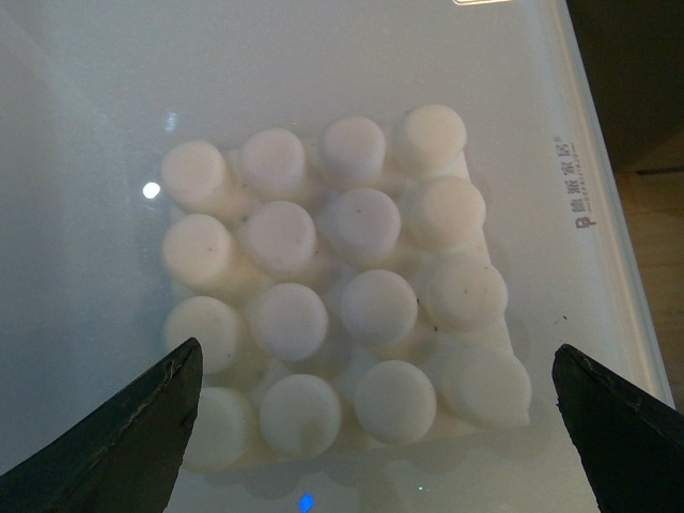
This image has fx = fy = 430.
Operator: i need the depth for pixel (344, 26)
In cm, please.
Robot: around 21.4 cm
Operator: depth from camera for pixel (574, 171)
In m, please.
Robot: around 0.186 m
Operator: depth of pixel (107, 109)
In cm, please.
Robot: around 20.8 cm
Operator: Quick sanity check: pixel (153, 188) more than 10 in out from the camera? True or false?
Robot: false
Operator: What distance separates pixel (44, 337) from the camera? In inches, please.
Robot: around 7.0 in
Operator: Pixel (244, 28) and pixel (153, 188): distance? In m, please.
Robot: around 0.096 m
